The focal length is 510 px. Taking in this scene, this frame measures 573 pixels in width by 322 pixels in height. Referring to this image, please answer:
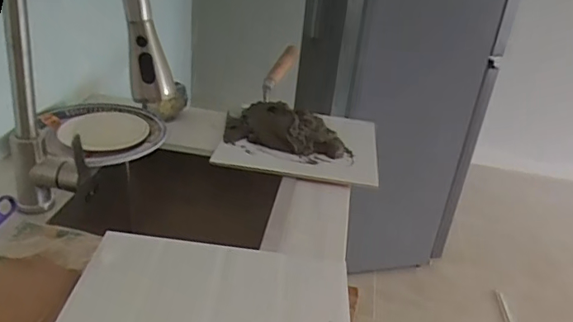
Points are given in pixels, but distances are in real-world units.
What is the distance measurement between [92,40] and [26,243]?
1180 millimetres

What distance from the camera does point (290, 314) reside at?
559mm

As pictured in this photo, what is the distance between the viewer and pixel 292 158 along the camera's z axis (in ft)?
3.118

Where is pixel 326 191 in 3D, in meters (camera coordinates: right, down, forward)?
(0.069, 0.054, 0.885)

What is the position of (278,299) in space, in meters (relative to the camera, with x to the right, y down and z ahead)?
(-0.009, 0.155, 0.572)

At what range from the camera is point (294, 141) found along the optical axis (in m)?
0.978

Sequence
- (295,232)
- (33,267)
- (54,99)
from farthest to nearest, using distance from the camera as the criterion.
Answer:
(54,99)
(295,232)
(33,267)

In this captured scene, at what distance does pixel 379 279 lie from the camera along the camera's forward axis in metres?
2.111

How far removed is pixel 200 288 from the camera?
56.2cm

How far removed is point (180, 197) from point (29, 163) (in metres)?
0.251

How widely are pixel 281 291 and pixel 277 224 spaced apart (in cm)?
21.1

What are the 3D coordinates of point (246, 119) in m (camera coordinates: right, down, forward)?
(-0.082, -0.085, 1.047)

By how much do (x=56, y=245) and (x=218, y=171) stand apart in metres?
0.352

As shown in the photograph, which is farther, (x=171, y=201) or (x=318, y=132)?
(x=318, y=132)

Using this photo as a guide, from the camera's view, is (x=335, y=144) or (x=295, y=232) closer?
(x=295, y=232)

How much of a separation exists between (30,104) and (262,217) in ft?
1.204

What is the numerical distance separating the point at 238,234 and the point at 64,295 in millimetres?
317

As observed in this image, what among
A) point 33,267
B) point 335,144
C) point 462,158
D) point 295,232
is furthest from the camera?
point 462,158

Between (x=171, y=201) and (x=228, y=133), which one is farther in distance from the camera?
(x=228, y=133)

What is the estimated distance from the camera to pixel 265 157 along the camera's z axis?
0.944 meters

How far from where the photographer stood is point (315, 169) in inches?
36.76

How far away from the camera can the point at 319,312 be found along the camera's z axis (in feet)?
1.847

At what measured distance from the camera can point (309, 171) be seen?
0.925 metres
